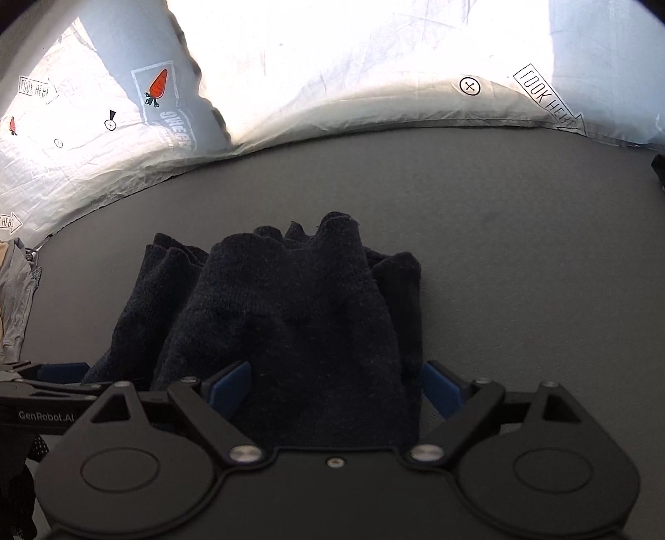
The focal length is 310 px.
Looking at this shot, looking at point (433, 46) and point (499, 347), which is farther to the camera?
point (433, 46)

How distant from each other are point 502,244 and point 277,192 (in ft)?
0.810

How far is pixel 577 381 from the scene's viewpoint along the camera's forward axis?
0.512ft

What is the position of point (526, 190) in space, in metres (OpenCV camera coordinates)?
(0.189, -0.100, 0.262)

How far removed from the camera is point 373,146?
1.172 ft

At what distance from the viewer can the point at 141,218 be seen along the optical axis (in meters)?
0.410

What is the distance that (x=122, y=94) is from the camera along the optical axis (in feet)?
1.074

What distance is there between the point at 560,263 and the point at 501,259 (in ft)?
0.182

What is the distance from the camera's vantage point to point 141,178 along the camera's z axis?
0.474 meters

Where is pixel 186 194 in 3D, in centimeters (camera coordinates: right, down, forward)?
(-22.7, -14.0, 40.5)

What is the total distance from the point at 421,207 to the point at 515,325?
0.462ft

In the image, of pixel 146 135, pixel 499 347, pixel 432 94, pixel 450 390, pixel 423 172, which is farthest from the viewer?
pixel 146 135

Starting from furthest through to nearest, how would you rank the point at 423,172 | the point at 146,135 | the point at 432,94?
the point at 146,135, the point at 432,94, the point at 423,172

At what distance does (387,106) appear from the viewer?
0.363 meters

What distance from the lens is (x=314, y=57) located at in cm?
30.5

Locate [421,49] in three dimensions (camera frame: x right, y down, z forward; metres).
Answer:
(0.102, -0.301, 0.294)

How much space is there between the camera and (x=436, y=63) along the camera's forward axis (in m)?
0.312

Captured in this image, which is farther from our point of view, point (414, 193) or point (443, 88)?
point (443, 88)

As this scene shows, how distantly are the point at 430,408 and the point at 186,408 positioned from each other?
0.472 ft

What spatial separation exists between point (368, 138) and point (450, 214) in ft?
0.593

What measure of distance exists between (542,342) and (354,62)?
36.9cm

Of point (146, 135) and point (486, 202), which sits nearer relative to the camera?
point (486, 202)

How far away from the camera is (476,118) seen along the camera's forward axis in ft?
1.113
